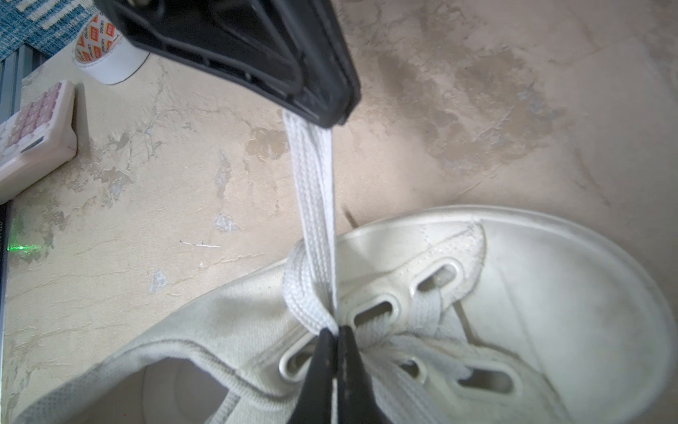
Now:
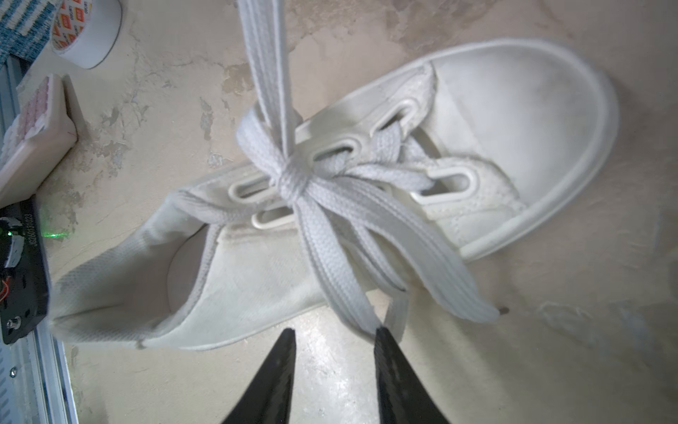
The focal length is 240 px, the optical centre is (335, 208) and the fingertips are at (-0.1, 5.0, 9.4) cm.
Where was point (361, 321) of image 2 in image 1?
out of view
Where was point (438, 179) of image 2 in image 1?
[476, 369]
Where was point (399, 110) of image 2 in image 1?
[441, 268]
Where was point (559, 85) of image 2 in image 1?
[623, 311]
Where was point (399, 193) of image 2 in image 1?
[435, 376]
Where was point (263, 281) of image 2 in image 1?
out of view
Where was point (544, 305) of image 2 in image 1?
out of view
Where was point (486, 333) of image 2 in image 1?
out of view
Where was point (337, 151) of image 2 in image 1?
[378, 312]
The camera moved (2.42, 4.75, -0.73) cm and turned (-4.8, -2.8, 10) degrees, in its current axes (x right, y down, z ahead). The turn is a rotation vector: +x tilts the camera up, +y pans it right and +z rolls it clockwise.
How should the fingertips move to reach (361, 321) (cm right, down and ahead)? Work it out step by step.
Same point in image 1: out of view, so can't triangulate
Estimated depth: about 9.5 cm
Right of the camera: about 1.0 cm
Down from the camera: about 4.2 cm
Offset = (right, down, depth) - fingertips = (1.0, 4.2, 9.5) - (-0.1, 5.0, 9.4) = (1.1, -0.8, 0.1) cm
If I closed now, would that point be between the fingertips? yes
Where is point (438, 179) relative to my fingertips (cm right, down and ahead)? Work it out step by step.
Same point in image 1: (476, 369)
Lens distortion: small
Corrected for the turn = (476, 369) rotated by (4.8, 2.8, -10) degrees = (509, 319)
Disparity in y = 319 - 179 = 140 px
Pixels from centre = 319 - 208 = 111 px
Depth = (focal length * move down - pixels from centre * move ahead) / disparity = (240 * 4.75 - 111 * (-0.73)) / 140 = (1140 - (-81.03)) / 140 = 1221.03 / 140 = 8.7 cm
Right of the camera = (x - centre x) * depth / focal length = (438 - 335) * 8.7 / 240 = 3.7 cm
Down from the camera = (y - centre y) * depth / focal length = (179 - 208) * 8.7 / 240 = -1.1 cm
Offset = (right, down, depth) - fingertips = (3.7, -1.1, 8.7) - (-0.1, 5.0, 9.4) = (3.8, -6.1, -0.7) cm
If I closed now, would that point be between the fingertips? no
